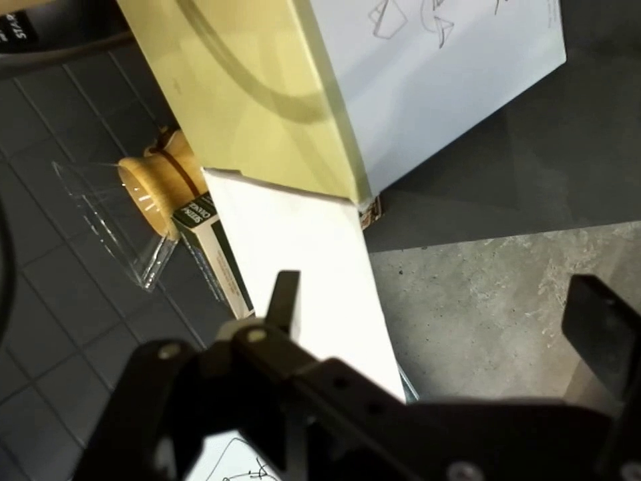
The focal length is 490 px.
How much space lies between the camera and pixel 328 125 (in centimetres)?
17.7

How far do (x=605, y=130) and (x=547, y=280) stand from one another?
2.750 feet

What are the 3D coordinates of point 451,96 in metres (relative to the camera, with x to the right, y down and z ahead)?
(0.056, -0.061, 0.207)

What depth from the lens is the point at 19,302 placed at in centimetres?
48.7

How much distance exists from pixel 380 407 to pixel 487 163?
0.290 meters

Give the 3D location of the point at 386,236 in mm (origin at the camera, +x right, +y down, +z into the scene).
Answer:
(68, -4, 495)

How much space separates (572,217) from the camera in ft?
1.008

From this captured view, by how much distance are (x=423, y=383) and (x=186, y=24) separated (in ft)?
2.528

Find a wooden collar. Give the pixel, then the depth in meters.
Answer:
(160, 181), 0.445 meters

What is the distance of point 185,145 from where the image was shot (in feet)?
1.546

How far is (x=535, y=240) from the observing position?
3.379 feet

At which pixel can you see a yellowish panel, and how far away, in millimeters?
[244, 87], 205 millimeters

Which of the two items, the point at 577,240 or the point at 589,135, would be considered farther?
the point at 577,240

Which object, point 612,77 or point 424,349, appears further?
point 424,349

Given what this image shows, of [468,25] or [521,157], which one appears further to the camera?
[521,157]

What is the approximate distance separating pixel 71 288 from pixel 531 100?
45.4cm

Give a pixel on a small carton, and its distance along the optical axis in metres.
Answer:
(211, 247), 0.356 metres

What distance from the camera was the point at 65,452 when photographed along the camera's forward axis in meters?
0.487

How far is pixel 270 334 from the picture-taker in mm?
117

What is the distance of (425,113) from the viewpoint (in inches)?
7.86
